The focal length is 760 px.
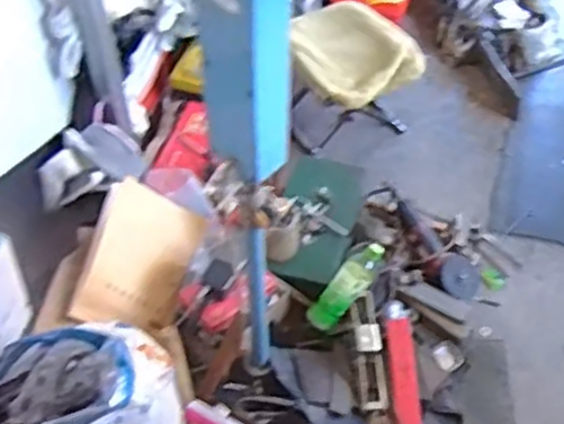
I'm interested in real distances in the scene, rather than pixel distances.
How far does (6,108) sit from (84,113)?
0.207 meters

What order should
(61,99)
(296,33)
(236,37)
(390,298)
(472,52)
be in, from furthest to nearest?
1. (472,52)
2. (296,33)
3. (390,298)
4. (61,99)
5. (236,37)

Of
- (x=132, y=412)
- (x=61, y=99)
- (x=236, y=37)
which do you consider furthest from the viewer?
(x=61, y=99)

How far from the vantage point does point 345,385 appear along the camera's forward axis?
1.297 metres

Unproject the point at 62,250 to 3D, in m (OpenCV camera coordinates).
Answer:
(-0.358, 0.065, 1.296)

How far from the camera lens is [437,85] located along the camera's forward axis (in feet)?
5.980

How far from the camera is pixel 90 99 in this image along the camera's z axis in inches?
54.34

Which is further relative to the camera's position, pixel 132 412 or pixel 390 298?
pixel 390 298

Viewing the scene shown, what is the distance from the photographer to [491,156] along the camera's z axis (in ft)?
5.609

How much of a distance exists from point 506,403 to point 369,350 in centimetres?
30.3

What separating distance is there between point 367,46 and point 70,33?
63.6 centimetres

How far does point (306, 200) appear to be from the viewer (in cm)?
145.2

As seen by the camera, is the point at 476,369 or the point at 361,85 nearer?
the point at 476,369

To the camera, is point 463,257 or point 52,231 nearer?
point 52,231

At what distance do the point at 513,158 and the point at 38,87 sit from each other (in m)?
1.030

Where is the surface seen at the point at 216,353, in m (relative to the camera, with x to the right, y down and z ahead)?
(-0.106, 0.236, 1.273)

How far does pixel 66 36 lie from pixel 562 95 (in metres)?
1.143

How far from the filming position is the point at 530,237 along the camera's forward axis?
1.606 metres

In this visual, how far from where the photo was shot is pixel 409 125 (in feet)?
5.678

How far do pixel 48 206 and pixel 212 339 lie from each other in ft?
1.156

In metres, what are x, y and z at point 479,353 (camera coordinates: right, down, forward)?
(0.381, 0.273, 1.424)

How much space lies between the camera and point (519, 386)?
55.16 inches

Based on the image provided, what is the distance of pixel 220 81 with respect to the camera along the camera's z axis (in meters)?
0.835
